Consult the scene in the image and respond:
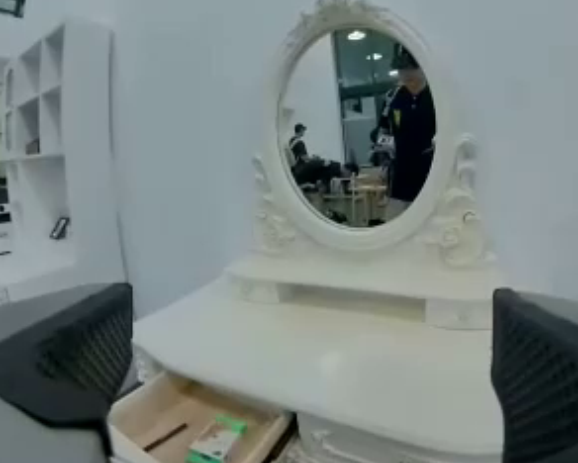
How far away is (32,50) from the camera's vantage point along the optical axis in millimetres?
1236

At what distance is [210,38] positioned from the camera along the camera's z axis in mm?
898

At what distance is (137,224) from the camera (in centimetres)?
138.6

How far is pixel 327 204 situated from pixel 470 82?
513 millimetres

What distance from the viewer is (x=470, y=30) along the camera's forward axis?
534mm

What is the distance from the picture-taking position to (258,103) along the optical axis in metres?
0.880

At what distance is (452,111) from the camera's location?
2.043 feet

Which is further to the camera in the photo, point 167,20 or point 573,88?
point 167,20

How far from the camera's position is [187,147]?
1.087m

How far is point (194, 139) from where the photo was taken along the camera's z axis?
1056 mm

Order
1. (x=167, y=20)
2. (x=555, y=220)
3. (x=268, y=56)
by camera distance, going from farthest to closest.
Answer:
(x=167, y=20), (x=268, y=56), (x=555, y=220)

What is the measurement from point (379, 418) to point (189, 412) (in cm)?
44.7

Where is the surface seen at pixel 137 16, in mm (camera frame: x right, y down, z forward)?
(-728, -938, 1060)

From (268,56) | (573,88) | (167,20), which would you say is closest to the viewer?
(573,88)

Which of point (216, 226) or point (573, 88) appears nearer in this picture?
point (573, 88)

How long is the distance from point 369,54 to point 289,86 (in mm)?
263

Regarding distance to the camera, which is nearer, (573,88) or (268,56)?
(573,88)

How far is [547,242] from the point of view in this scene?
606 mm

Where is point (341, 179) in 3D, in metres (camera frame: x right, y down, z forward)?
(0.151, -0.147, 0.845)

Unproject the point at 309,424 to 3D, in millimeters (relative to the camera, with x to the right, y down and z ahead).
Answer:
(34, 361, 543)

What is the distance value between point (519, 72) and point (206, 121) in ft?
3.211

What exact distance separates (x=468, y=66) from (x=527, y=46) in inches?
6.16

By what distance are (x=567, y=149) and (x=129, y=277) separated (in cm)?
186.5
